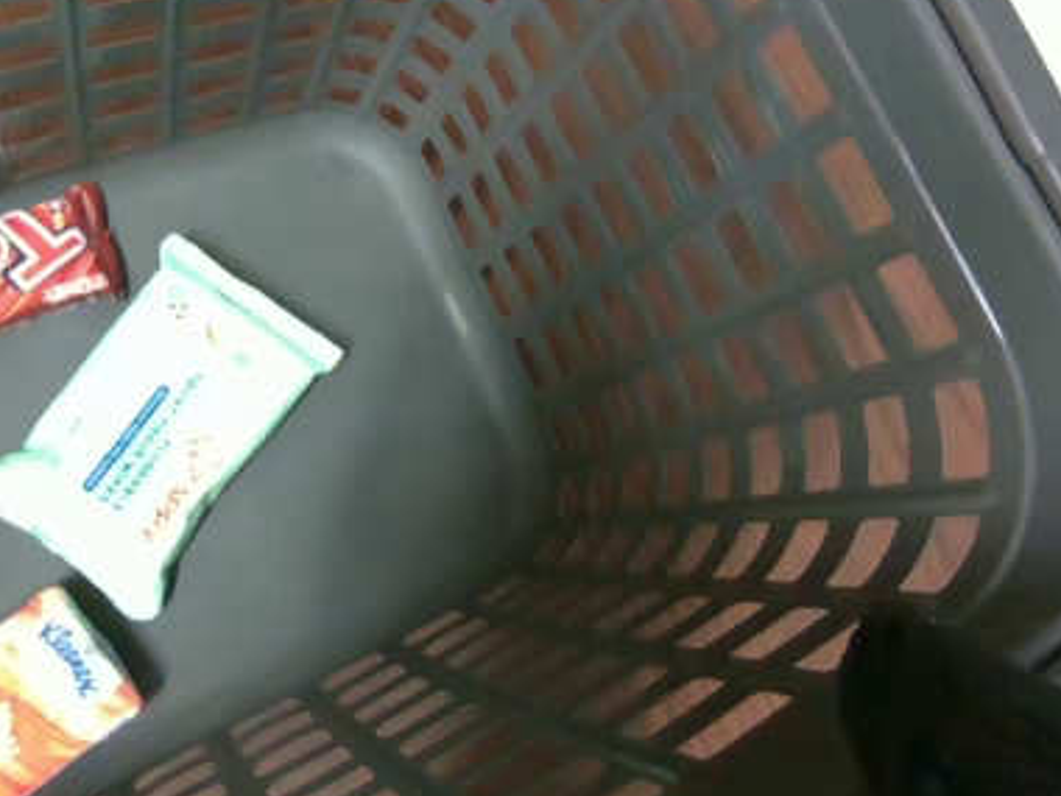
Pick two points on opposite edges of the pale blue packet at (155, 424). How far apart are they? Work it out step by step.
True size ≈ 12.7 cm
Endpoints: (58, 551), (259, 290)
Size in the image = √((259 − 58)² + (551 − 290)²) = 329 px
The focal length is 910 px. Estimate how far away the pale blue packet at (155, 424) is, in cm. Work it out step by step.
Distance = focal length × true size ÷ size in the image = 910 × 12.7 ÷ 329 = 35.1 cm
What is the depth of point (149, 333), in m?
0.361
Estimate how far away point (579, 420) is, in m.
0.386
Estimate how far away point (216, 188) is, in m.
0.405
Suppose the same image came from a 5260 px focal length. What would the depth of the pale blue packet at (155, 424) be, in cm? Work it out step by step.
Distance = focal length × true size ÷ size in the image = 5260 × 12.7 ÷ 329 = 203.0 cm
